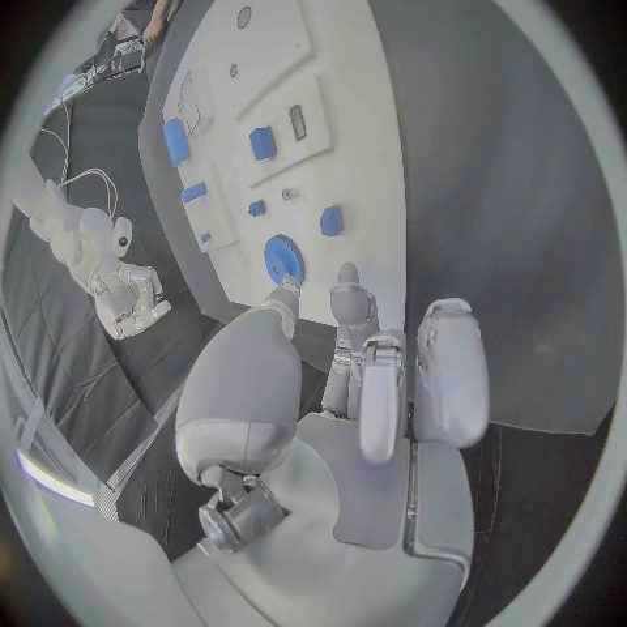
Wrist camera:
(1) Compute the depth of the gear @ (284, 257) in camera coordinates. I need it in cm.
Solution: Looks like 19.4 cm.
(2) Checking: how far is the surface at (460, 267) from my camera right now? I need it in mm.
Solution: Somewhere near 114 mm.
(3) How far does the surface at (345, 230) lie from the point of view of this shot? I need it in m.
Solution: Roughly 0.154 m.
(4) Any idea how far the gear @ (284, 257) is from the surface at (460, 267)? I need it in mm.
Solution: Roughly 175 mm.
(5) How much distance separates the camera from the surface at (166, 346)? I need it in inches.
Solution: Roughly 37.1 in from the viewpoint.
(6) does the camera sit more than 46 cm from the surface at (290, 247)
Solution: no
